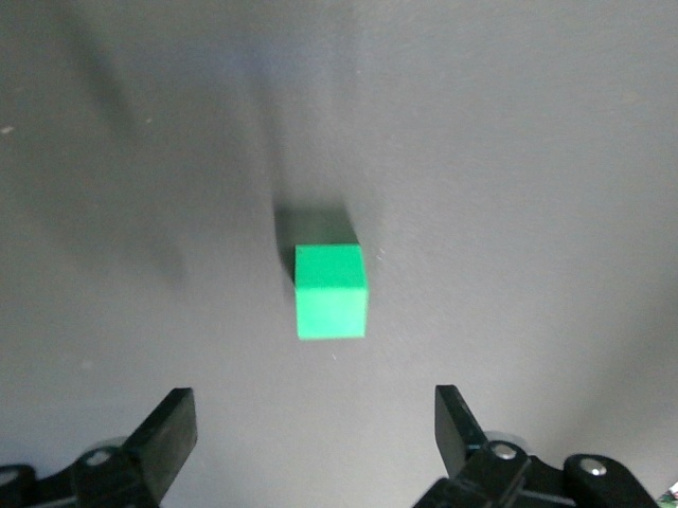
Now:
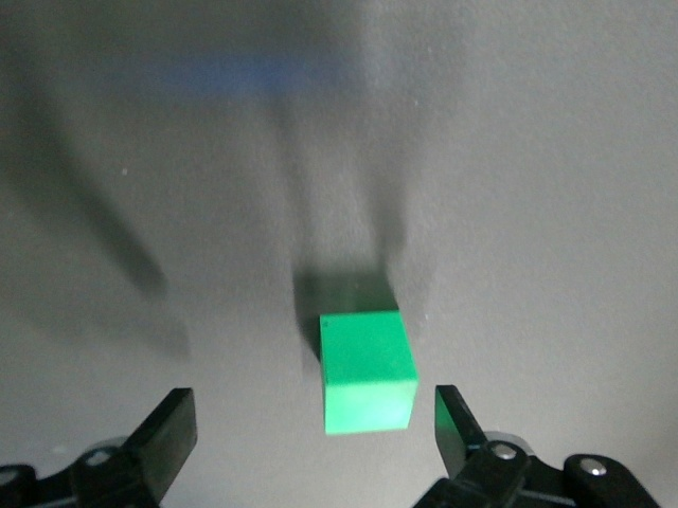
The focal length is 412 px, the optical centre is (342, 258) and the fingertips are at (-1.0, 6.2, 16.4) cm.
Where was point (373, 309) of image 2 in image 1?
[338, 241]
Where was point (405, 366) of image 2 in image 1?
[359, 281]
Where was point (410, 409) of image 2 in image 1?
[365, 317]
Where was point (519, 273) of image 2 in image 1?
[455, 209]
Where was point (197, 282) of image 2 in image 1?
[198, 215]
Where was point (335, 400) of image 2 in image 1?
[305, 307]
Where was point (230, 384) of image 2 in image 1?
[224, 308]
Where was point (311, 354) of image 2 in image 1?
[288, 280]
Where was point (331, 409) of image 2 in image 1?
[301, 315]
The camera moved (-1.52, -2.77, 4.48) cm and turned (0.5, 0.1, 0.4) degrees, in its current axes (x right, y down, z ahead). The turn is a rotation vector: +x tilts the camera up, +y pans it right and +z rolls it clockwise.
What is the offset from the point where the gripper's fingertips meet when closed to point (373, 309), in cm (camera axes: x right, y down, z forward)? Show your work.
Same point in image 1: (338, 241)
Lens distortion: small
With the camera's turn undone = (338, 241) rotated by (-0.5, -0.1, -0.4) degrees = (337, 245)
Parallax in y = 245 − 309 = -64 px
Pixels from centre = 245 − 258 = -13 px
Depth = (focal length × move down − pixels from centre × move ahead) ÷ parallax = (412 × (-2.77) − (-13) × 4.48) ÷ (-64) = (-1141.24 − (-58.24)) ÷ (-64) = -1083 ÷ (-64) = 16.9 cm
Right of the camera = (x − centre x) × depth ÷ focal length = (373 − 342) × 16.9 ÷ 412 = 1.3 cm
Down from the camera = (y − centre y) × depth ÷ focal length = (309 − 258) × 16.9 ÷ 412 = 2.1 cm
From the fingertips = (right, down, depth) − fingertips = (1.3, 2.1, 16.9) − (-1.0, 6.2, 16.4) = (2.3, -4.1, 0.5) cm
Is that point where the fingertips would close? no
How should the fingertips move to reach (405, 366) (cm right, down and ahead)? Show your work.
Same point in image 1: (359, 281)
Lens distortion: small
With the camera's turn undone = (359, 281) rotated by (-0.5, -0.1, -0.4) degrees = (358, 284)
Parallax in y = 284 − 366 = -82 px
Pixels from centre = 284 − 258 = 26 px
Depth = (focal length × move down − pixels from centre × move ahead) ÷ parallax = (412 × (-2.77) − 26 × 4.48) ÷ (-82) = (-1141.24 − 116.48) ÷ (-82) = -1257.72 ÷ (-82) = 15.3 cm
Right of the camera = (x − centre x) × depth ÷ focal length = (405 − 342) × 15.3 ÷ 412 = 2.3 cm
Down from the camera = (y − centre y) × depth ÷ focal length = (366 − 258) × 15.3 ÷ 412 = 4.0 cm
From the fingertips = (right, down, depth) − fingertips = (2.3, 4.0, 15.3) − (-1.0, 6.2, 16.4) = (3.3, -2.2, -1.1) cm
Is that point where the fingertips would close? no
